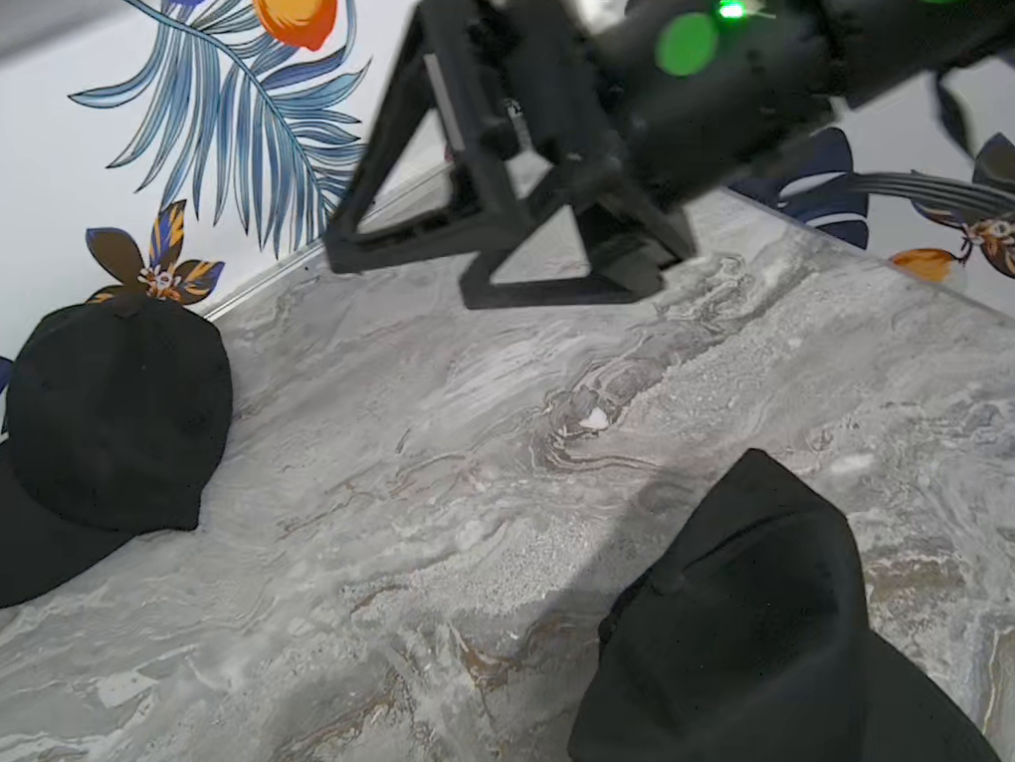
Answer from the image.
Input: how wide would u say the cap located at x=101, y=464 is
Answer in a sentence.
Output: The span of the cap located at x=101, y=464 from edge to edge is 14.4 cm.
